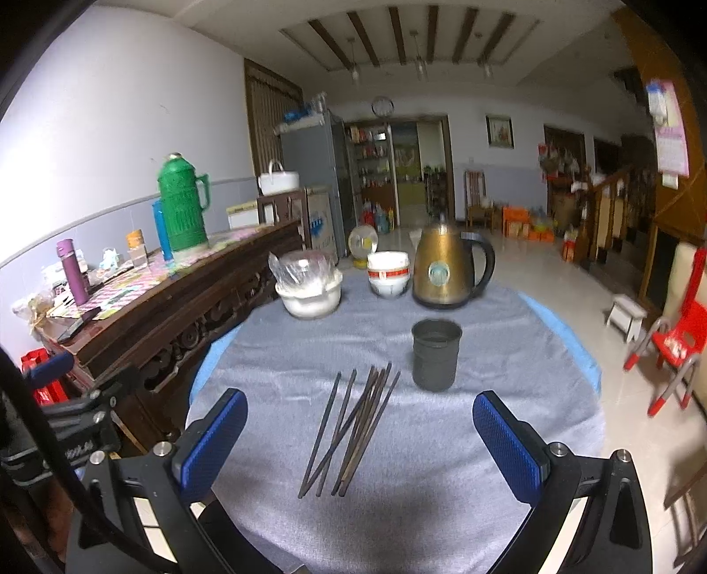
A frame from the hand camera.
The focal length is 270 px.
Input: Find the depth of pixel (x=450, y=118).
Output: 362.3 cm
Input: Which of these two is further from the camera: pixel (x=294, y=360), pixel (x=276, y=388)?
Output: pixel (x=294, y=360)
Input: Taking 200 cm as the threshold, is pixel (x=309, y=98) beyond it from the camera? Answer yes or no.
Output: yes
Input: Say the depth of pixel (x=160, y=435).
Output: 43.7 cm
